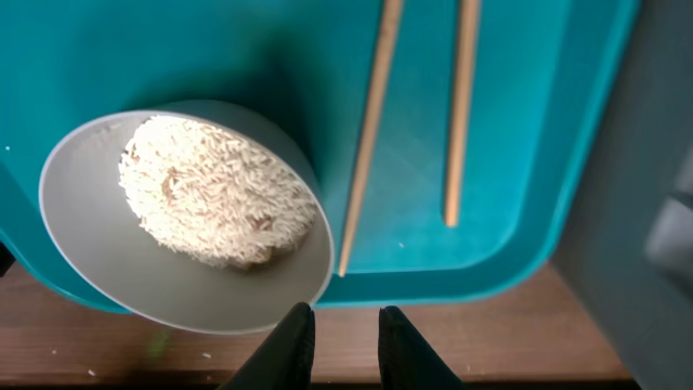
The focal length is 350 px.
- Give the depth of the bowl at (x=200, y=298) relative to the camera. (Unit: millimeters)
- 190mm.
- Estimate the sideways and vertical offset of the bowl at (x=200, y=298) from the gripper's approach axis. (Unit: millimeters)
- Left: 79mm / down: 61mm.
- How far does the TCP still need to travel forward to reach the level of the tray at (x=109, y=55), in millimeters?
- 92mm.
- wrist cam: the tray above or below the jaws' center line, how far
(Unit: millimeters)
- Up: 60mm.
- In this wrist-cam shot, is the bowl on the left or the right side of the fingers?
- Left.
